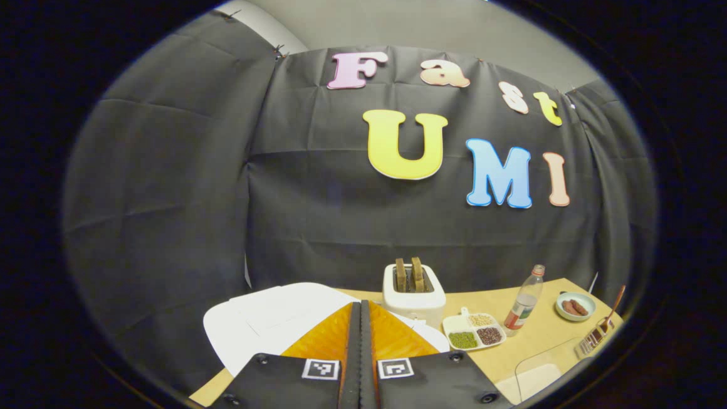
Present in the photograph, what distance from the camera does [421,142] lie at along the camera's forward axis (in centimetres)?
73.0

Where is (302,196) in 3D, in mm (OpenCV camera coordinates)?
(-242, -37, 768)

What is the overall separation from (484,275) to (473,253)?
12.8 cm

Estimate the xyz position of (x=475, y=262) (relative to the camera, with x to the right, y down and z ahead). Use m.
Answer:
(0.449, 0.254, 0.679)

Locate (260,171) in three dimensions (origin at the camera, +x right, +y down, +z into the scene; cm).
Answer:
(-45.6, -17.3, 79.8)

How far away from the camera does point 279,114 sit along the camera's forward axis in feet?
2.678

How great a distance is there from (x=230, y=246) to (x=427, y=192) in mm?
845

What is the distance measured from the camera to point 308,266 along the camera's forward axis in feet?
2.497

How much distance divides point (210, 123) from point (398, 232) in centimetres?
90.6

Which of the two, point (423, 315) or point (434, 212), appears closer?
point (423, 315)

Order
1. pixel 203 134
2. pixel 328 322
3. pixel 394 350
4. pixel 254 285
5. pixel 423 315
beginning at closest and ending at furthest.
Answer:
1. pixel 394 350
2. pixel 328 322
3. pixel 423 315
4. pixel 203 134
5. pixel 254 285

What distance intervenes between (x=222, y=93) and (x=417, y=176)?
93.1 cm

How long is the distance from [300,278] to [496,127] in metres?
1.142

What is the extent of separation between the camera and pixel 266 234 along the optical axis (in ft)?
2.531

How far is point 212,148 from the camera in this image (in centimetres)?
60.5

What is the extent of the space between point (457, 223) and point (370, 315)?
67.9 centimetres

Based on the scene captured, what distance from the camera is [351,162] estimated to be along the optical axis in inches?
29.63

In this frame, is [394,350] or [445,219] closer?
[394,350]

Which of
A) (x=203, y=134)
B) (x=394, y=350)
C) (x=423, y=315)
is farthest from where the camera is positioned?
(x=203, y=134)

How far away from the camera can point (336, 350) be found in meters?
0.075

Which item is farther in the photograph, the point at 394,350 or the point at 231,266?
the point at 231,266

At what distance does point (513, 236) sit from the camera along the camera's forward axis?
2.156 feet

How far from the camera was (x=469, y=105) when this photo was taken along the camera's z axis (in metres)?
0.704
